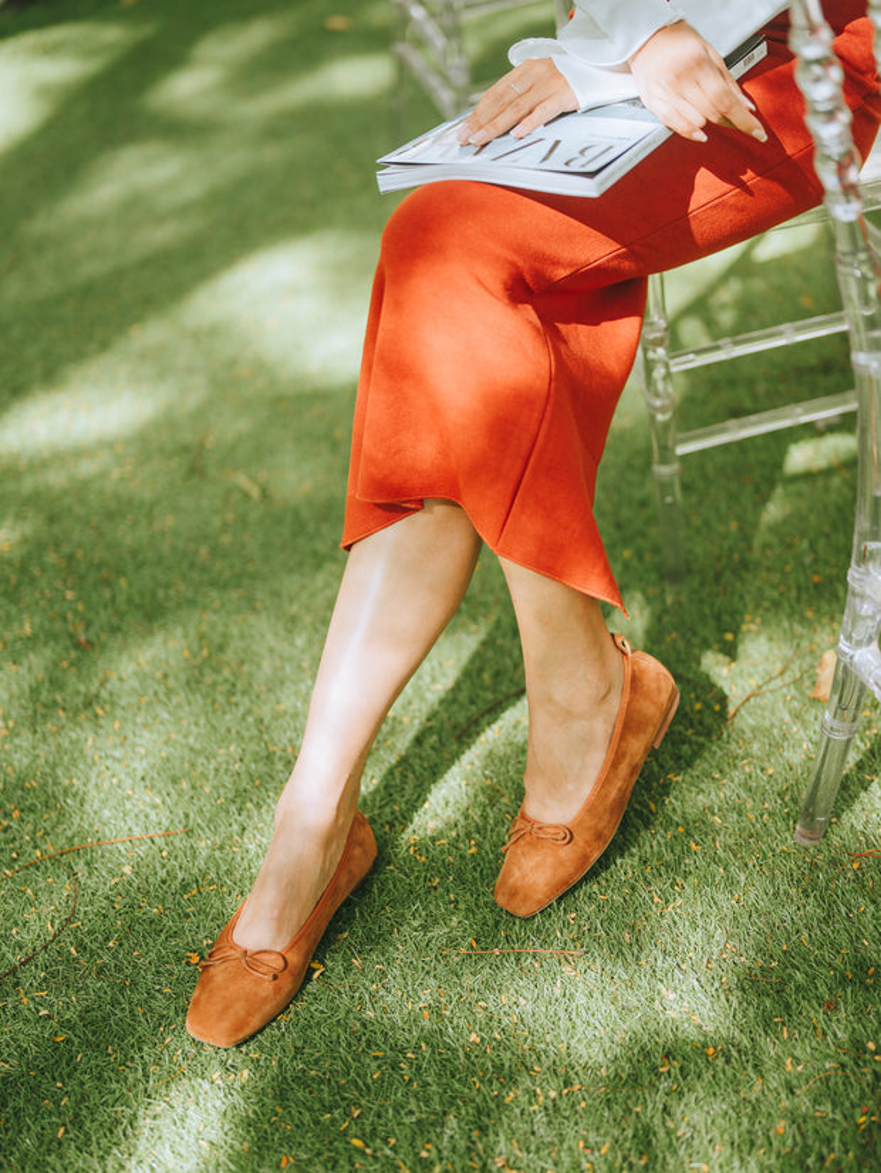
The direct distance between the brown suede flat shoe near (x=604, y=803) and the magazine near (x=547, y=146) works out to 0.5 meters.
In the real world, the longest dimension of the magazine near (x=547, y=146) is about 0.3 meters.
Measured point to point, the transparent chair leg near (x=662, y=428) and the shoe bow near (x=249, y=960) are 0.6 meters apart.
